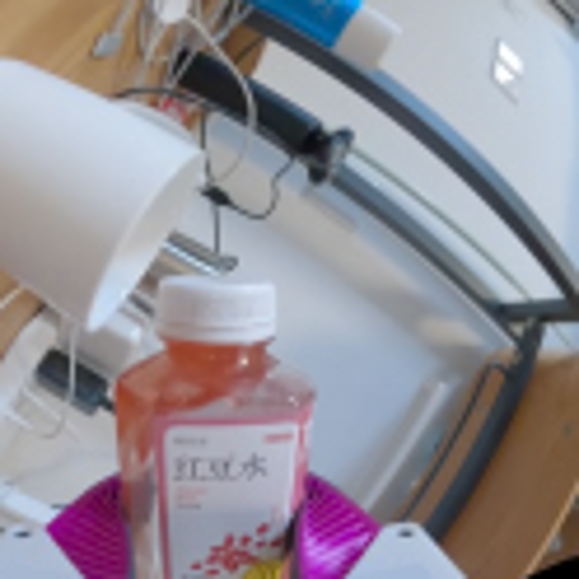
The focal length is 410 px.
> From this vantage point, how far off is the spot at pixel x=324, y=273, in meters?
Approx. 0.495 m
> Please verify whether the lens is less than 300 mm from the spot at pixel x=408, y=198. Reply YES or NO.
NO
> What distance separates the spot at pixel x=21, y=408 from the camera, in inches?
Approx. 13.8 in
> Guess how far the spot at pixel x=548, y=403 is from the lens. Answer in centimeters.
Approx. 38.4 cm
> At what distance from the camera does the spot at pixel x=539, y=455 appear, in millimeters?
Approx. 352 mm
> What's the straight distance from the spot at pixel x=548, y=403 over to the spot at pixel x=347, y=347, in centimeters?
Approx. 26.6 cm
